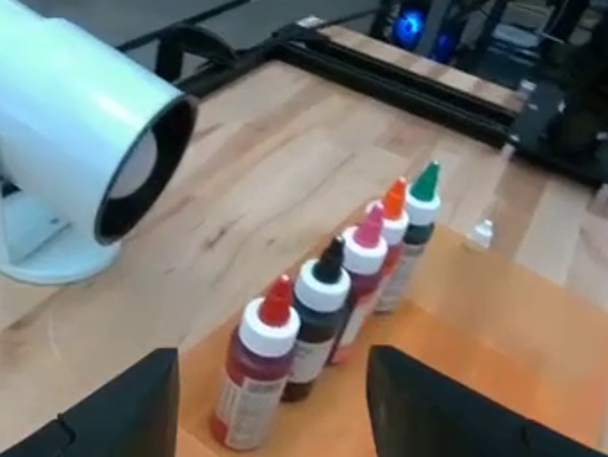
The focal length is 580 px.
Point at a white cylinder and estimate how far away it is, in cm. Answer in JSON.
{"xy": [9, 70], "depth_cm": 32.6}
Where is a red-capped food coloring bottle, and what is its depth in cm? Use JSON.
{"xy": [262, 343], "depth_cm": 27.5}
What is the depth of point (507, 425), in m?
0.071
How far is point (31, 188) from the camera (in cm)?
35.4
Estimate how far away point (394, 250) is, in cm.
36.3
